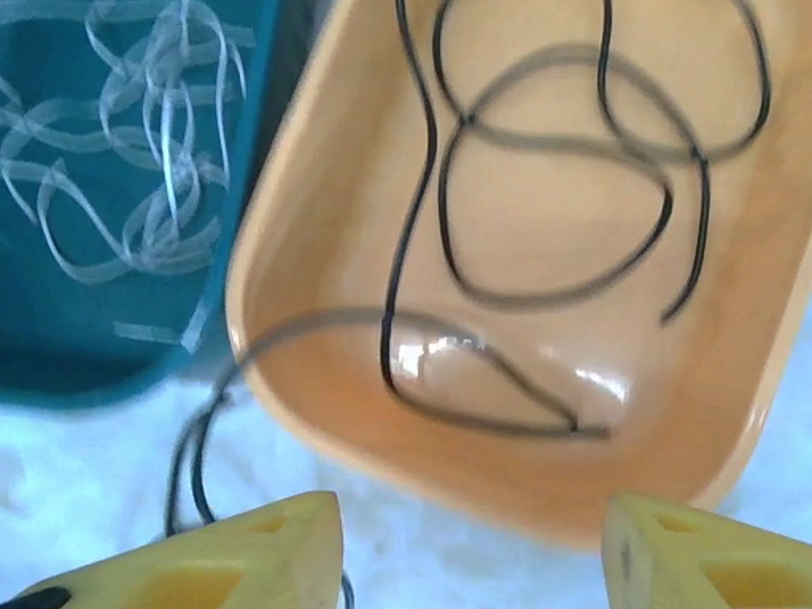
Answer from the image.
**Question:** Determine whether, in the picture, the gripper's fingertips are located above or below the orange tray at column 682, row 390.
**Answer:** Below

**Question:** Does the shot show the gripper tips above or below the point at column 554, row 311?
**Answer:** Below

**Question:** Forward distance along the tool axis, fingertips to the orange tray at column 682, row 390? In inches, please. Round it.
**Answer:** Approximately 5 in

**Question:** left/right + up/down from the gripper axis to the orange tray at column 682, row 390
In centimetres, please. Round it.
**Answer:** Right 8 cm / down 7 cm

